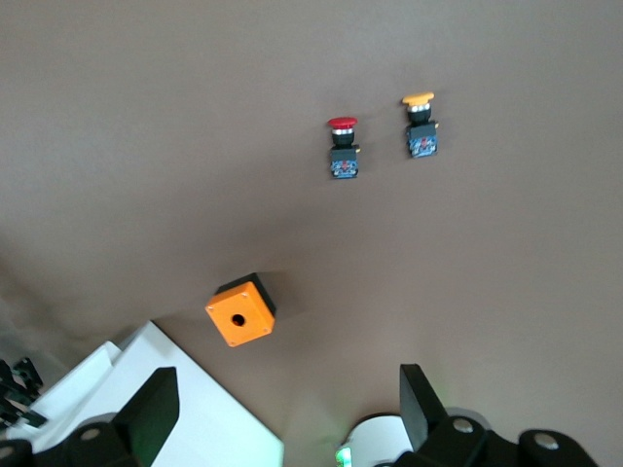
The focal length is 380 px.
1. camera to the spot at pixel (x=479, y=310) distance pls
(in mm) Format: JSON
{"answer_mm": 597}
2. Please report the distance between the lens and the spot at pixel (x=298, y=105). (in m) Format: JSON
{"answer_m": 0.504}
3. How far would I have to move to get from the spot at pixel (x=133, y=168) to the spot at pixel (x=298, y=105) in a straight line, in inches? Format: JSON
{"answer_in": 10.2}
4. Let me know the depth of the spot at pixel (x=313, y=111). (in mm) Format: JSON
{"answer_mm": 505}
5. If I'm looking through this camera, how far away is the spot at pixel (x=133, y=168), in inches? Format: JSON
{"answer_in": 21.7}
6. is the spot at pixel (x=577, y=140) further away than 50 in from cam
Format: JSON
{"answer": false}
